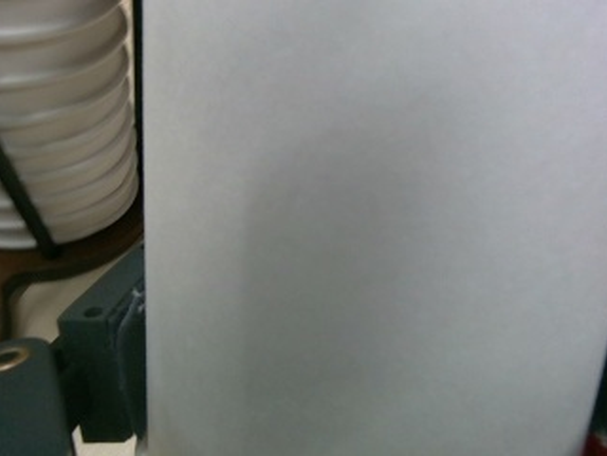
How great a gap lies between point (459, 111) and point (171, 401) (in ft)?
0.189

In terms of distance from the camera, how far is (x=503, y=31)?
0.044 m

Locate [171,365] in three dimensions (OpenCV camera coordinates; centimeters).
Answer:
(-2.0, 2.1, 6.2)

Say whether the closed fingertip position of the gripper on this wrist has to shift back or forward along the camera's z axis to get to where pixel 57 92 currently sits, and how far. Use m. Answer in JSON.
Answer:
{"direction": "forward", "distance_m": 0.024}

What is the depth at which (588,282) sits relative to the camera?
0.055m

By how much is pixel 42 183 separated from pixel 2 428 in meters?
0.133

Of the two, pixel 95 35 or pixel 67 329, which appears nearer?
pixel 67 329

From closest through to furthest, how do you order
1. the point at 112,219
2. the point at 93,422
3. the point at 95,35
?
the point at 93,422 < the point at 95,35 < the point at 112,219

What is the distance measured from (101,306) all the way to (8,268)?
143 millimetres

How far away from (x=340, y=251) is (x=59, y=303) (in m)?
0.177

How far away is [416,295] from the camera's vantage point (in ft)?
0.167

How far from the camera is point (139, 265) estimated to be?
8.2 centimetres

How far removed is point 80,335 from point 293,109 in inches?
1.93

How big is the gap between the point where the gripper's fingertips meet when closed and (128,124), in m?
0.126

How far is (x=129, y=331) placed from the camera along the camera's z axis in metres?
0.069

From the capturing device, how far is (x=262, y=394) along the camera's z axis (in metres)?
0.056

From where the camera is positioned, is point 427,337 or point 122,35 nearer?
point 427,337

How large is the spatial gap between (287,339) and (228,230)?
1.6cm

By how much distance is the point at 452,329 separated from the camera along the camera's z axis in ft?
0.170

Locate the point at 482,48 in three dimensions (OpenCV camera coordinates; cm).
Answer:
(2.0, -2.0, 4.5)

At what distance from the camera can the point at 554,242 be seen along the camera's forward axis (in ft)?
0.167

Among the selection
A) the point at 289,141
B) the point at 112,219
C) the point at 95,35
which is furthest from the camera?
the point at 112,219

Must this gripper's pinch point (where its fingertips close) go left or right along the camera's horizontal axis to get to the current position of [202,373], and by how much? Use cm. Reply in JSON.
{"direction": "left", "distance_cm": 2.5}

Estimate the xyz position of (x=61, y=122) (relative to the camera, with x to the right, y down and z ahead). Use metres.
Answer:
(-0.086, -0.037, 0.146)

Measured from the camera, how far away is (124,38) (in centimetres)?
15.8

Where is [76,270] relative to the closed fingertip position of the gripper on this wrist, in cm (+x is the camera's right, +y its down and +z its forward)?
(-11.6, 1.2, 7.7)
